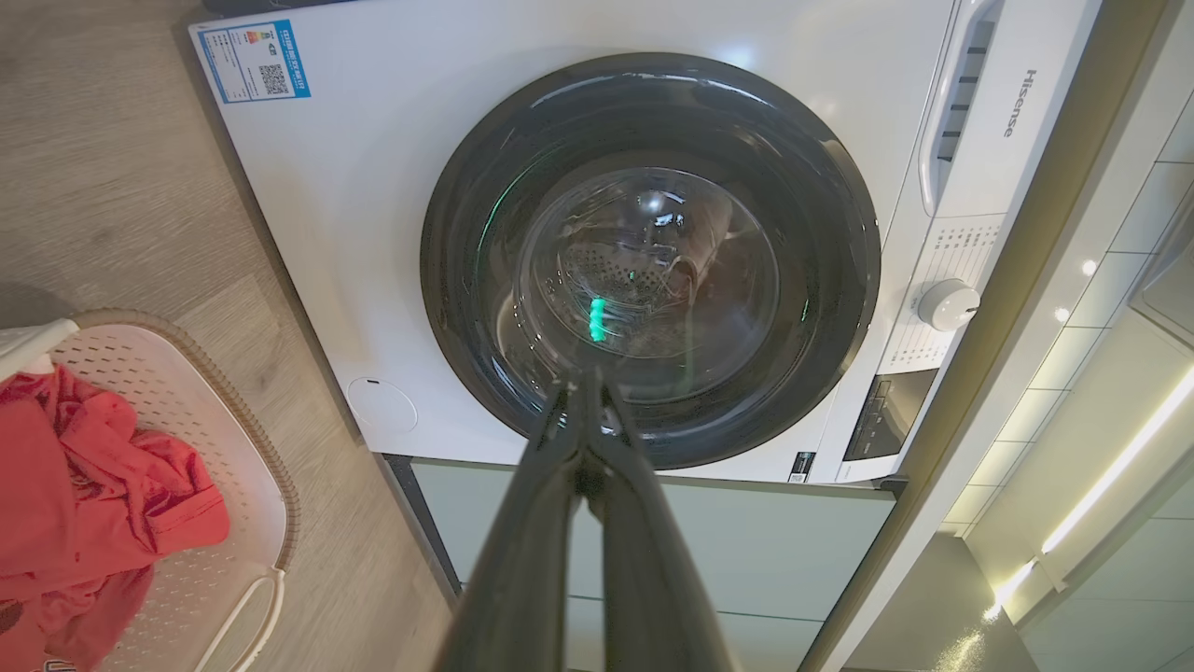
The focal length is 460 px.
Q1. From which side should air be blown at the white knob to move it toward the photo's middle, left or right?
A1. right

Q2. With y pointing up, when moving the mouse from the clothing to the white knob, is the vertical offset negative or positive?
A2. positive

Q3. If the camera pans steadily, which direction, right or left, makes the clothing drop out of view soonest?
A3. right

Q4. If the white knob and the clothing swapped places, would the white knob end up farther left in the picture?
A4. yes

